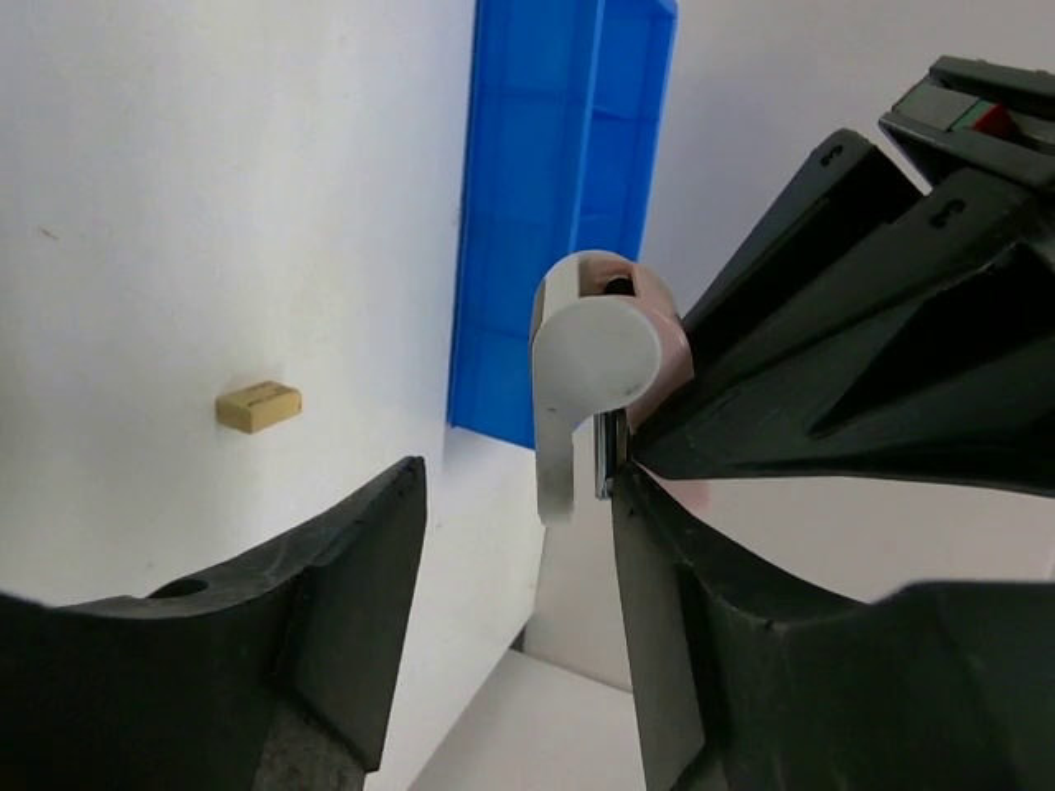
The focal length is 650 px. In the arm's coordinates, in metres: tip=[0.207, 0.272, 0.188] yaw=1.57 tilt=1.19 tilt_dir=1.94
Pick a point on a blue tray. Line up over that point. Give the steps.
Blue tray: at (569, 73)
Going straight down, the gripper lands at: (516, 473)
Gap right in the picture ≈ 0.306 m
Gap up in the picture ≈ 0.061 m
Picture right, in the arm's axes = (cos(yaw), sin(yaw)) = (cos(1.57), sin(1.57)) = (0.001, 1.000)
Picture up, in the arm's axes = (-sin(yaw), cos(yaw)) = (-1.000, 0.001)
Move = gap right · picture right + gap up · picture up = 0.306 · (0.001, 1.000) + 0.061 · (-1.000, 0.001) = (-0.061, 0.306) m
Goal = tip + move = (0.207, 0.272) + (-0.061, 0.306) = (0.146, 0.578) m
Distance to move = √((-0.061)² + 0.306²) = 0.312 m
Already lined up (within 0.02 m)? 0.312 ≥ 0.02, so no
